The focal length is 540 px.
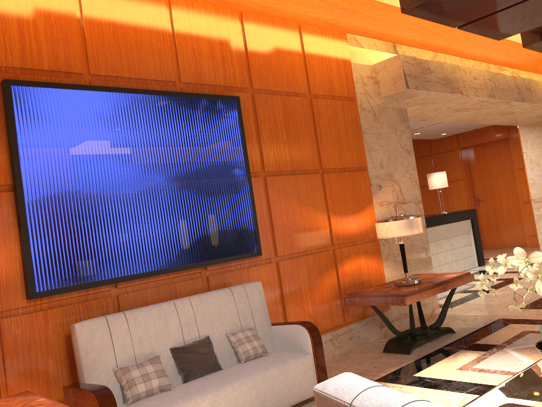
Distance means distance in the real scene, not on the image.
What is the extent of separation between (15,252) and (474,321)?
15.6 feet

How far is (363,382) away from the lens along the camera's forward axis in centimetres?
129

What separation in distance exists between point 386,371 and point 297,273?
1.19 metres

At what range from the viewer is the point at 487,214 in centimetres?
1378

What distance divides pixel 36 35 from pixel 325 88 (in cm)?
300

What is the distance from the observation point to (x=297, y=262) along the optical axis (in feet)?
17.0

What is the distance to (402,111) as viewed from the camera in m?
6.82

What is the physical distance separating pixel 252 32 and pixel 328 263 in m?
2.40

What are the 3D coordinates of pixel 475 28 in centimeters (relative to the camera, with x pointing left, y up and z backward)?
(-235, 201, -615)

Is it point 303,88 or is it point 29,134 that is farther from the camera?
point 303,88

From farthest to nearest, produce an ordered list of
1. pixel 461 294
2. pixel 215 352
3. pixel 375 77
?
1. pixel 461 294
2. pixel 375 77
3. pixel 215 352

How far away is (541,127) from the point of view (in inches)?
435

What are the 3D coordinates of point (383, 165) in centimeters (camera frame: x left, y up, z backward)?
(-133, 46, -639)

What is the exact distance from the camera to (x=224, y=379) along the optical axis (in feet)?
12.1

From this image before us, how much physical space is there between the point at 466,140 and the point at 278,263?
10.1 metres

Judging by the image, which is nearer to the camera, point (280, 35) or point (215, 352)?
point (215, 352)

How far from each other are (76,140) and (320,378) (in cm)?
252

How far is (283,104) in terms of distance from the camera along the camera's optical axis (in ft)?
17.5

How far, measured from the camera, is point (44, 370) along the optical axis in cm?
355

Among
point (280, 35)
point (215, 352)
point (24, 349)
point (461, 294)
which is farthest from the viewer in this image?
point (461, 294)

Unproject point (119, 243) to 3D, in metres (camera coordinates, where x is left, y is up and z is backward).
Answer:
(1.10, -0.29, -3.95)

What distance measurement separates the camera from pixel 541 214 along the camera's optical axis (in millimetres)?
11187

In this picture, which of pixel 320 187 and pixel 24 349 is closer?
pixel 24 349
